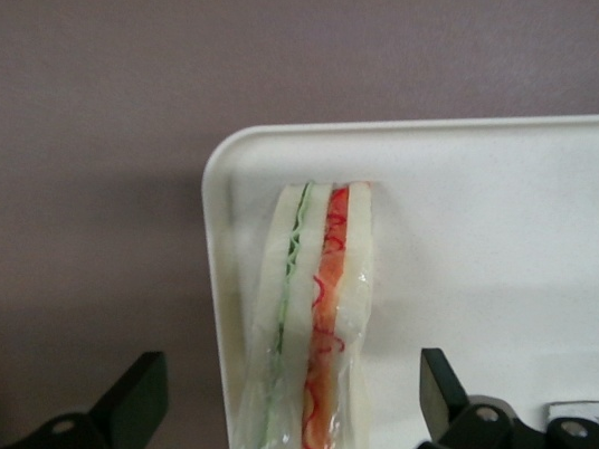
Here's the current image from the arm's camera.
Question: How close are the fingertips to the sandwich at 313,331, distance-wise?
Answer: It's 1.7 centimetres.

